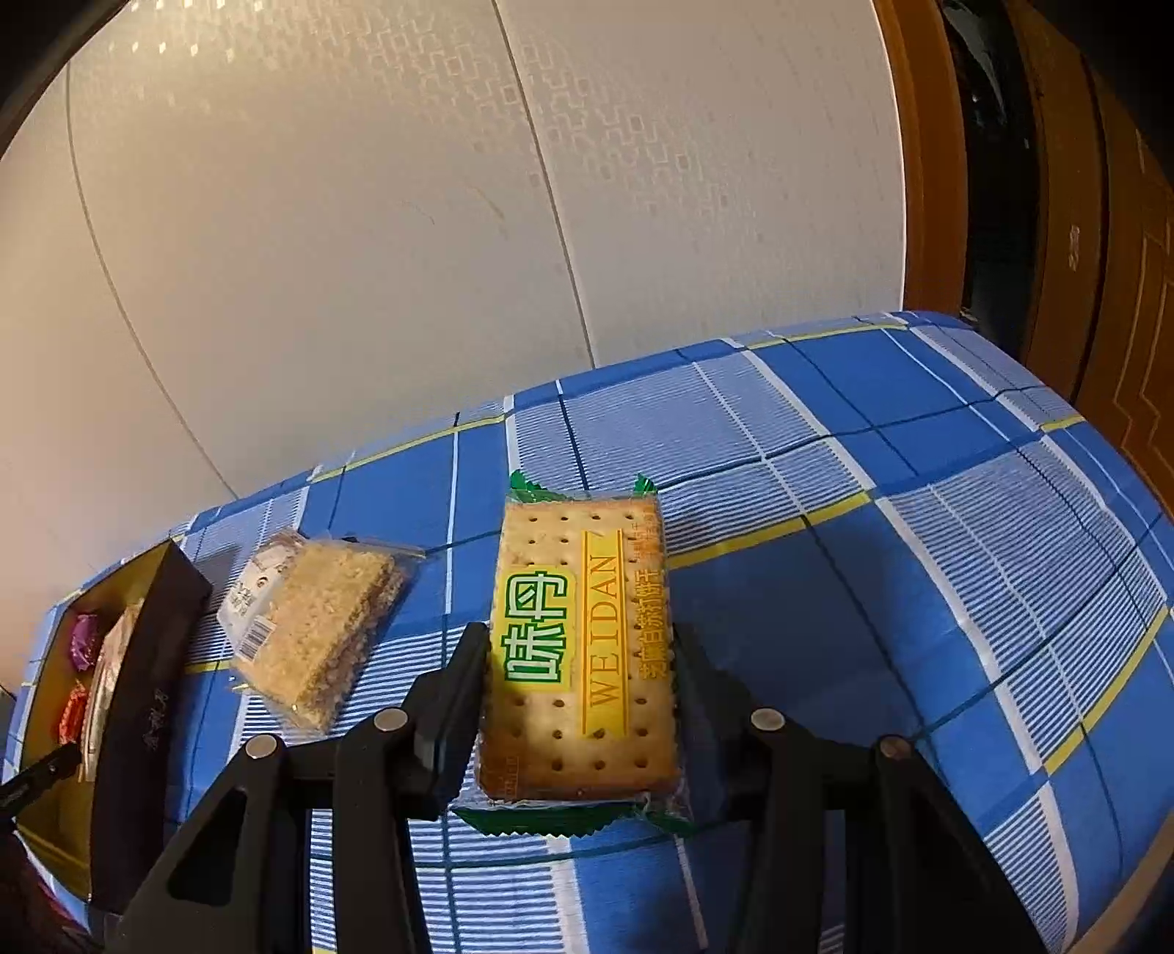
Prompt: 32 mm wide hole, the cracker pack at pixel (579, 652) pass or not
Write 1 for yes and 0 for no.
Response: 0

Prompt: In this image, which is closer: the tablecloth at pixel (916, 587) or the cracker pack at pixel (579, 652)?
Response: The cracker pack, I think.

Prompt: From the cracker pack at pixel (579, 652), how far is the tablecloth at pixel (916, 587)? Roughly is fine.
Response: Straight line: 0.15 m.

